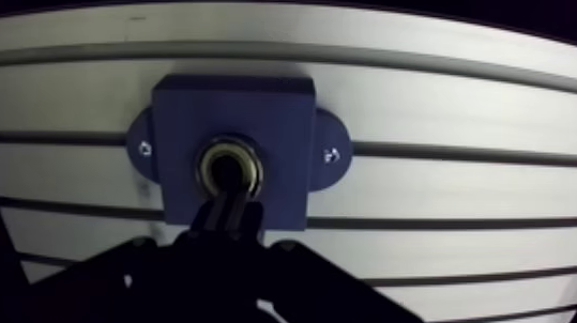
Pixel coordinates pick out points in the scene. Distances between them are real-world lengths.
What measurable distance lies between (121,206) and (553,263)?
31.4 cm

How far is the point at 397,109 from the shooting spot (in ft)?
0.68

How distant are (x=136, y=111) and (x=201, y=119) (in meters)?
0.05

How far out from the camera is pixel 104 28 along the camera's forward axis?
0.19m

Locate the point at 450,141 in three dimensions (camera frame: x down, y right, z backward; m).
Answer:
(-0.011, 0.090, -0.216)

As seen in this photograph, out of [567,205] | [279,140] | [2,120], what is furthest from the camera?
[567,205]

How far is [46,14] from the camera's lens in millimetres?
181

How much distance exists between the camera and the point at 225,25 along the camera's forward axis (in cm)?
18.8

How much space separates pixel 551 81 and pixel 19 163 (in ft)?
1.09

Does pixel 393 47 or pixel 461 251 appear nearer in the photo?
pixel 393 47

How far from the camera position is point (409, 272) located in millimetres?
261

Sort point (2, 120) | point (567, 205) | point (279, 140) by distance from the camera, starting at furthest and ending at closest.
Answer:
point (567, 205)
point (2, 120)
point (279, 140)

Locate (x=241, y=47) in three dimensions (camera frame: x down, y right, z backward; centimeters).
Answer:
(-5.7, -2.4, -19.8)

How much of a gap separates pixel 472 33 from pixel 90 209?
249 millimetres

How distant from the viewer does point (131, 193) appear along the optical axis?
0.23m

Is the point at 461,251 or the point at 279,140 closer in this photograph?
the point at 279,140

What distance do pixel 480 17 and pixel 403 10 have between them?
0.04 meters

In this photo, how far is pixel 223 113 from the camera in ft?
0.60

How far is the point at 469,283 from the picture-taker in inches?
10.61

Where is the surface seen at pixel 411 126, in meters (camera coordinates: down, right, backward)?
(-0.019, 0.066, -0.212)

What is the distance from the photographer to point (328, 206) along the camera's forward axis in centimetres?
23.5

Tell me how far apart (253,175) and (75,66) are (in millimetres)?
115

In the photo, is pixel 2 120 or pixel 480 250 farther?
pixel 480 250
